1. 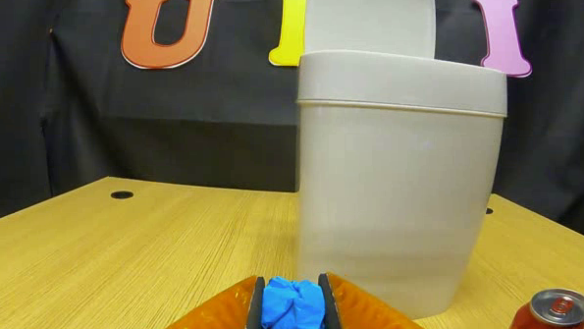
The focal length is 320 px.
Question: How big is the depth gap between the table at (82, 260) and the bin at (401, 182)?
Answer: 9.6 centimetres

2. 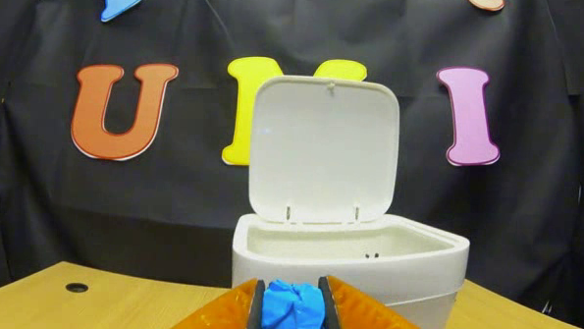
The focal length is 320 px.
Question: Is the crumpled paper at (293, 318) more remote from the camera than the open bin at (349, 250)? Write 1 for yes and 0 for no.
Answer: 0

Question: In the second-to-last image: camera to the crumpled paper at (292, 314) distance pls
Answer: 11.7 centimetres

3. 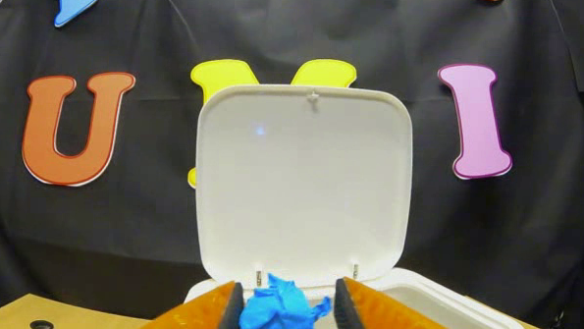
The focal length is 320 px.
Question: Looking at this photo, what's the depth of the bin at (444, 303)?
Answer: 18.9 centimetres

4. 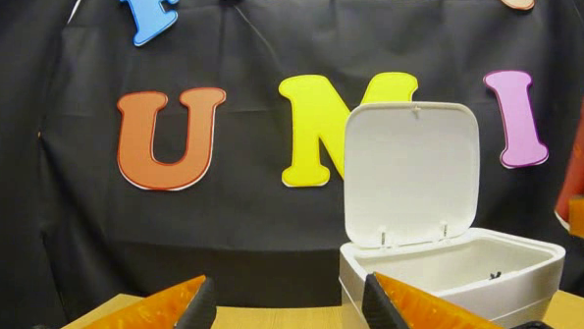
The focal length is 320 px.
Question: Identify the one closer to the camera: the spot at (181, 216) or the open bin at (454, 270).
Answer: the open bin at (454, 270)

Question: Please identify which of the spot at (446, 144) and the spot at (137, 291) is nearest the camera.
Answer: the spot at (446, 144)

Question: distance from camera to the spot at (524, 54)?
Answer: 64.8 centimetres

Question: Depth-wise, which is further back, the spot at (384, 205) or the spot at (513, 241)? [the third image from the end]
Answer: the spot at (513, 241)

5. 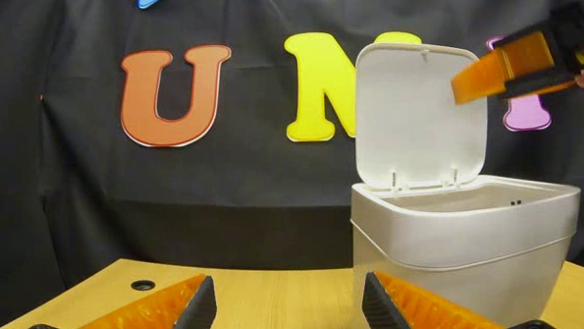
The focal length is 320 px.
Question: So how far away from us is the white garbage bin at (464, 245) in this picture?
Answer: 17.5 centimetres

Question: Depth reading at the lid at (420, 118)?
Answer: 34.7 centimetres

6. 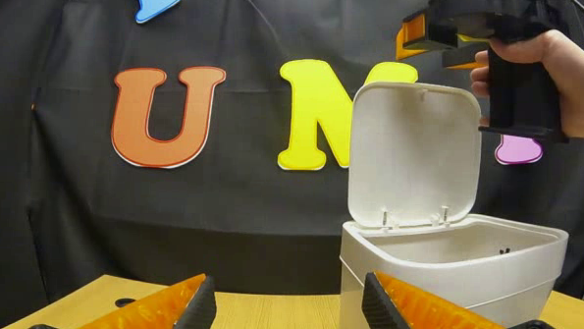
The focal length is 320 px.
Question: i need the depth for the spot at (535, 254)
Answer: 18.7 centimetres

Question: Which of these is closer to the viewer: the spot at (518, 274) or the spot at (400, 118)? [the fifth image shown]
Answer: the spot at (518, 274)

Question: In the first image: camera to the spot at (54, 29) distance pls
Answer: 60.0 centimetres

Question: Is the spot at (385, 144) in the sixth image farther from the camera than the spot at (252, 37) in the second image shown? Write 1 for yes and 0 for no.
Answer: 0

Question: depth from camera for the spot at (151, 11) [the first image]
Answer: 68.1 centimetres

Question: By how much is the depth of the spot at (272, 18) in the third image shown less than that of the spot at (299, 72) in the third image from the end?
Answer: 10.6 centimetres

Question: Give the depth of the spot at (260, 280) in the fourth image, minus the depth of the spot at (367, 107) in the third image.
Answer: 41.0 centimetres

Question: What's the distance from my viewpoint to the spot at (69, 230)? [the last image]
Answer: 62.8 centimetres

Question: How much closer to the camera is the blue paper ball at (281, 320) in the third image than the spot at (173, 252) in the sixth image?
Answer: 52.1 centimetres

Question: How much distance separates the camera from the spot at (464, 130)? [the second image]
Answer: 68.2 centimetres

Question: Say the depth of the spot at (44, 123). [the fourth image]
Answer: 61.7 centimetres

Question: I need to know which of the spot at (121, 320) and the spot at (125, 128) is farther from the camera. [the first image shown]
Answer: the spot at (125, 128)

